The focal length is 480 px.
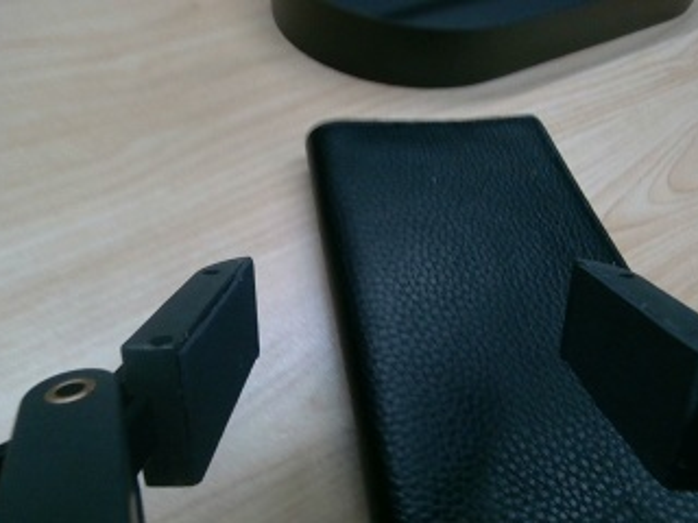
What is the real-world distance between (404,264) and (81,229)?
0.112 m

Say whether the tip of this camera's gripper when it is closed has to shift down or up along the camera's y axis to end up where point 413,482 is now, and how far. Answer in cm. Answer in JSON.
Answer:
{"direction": "down", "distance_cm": 4.5}

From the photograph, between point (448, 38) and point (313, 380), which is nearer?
point (313, 380)

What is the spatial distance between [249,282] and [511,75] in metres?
0.196

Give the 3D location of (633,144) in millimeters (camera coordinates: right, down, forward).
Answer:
(131, -54, 211)

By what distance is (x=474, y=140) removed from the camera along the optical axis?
182 millimetres

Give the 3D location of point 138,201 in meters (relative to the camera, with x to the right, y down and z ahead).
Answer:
(-0.077, -0.022, 0.176)

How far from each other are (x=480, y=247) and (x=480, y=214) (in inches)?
0.56

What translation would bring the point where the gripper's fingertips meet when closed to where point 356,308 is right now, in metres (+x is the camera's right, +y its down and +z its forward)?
(-0.012, 0.006, 0.025)

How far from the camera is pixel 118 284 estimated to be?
0.155 meters

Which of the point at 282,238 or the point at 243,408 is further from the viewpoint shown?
the point at 282,238

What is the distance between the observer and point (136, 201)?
176 mm

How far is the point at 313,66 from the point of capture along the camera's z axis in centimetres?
23.1

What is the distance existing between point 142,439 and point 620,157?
8.48 inches

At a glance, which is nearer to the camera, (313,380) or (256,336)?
(256,336)

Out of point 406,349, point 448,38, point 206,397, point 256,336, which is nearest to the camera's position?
point 206,397

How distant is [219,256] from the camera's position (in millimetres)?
164

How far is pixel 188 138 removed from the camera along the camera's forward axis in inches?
7.73

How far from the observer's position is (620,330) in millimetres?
81

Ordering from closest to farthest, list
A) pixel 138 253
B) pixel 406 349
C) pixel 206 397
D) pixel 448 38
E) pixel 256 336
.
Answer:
pixel 206 397 → pixel 256 336 → pixel 406 349 → pixel 138 253 → pixel 448 38

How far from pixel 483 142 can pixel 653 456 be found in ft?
0.439

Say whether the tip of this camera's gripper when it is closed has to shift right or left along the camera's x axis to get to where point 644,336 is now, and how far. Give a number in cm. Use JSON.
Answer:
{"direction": "right", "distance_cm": 3.4}

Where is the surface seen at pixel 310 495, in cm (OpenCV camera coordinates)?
(-1.0, 6.0, 12.2)

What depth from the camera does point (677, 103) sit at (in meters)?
0.231

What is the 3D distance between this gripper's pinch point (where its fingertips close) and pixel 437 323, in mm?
28

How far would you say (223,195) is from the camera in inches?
7.09

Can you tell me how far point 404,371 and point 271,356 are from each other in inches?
1.65
